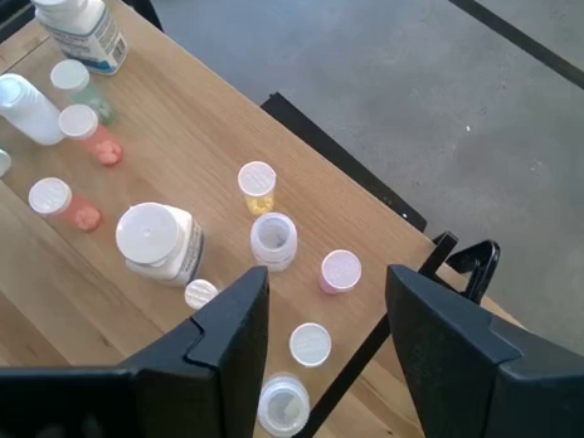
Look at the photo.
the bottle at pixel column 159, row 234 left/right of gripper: left
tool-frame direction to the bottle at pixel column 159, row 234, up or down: down
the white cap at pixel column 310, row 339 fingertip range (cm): 20.6
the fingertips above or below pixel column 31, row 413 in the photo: above
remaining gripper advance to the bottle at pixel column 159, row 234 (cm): 13.5
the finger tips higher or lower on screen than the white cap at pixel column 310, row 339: higher
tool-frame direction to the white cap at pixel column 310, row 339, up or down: down
